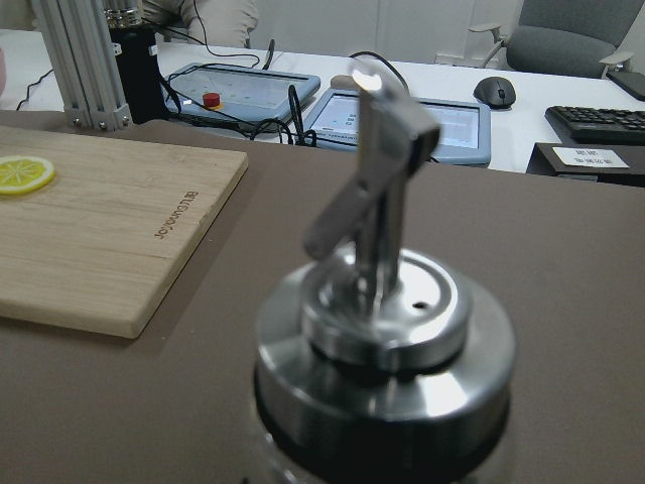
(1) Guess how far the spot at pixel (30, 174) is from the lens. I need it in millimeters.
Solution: Roughly 421 millimeters.
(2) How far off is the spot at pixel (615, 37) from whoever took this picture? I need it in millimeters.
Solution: Roughly 1711 millimeters.
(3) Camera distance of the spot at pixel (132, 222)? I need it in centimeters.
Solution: Roughly 38.0 centimeters.
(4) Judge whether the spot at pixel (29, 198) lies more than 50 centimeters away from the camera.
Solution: Nope.
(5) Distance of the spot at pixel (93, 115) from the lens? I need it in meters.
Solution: Roughly 0.531 meters.
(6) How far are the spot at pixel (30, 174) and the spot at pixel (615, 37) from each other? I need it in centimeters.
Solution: Roughly 198.4 centimeters.
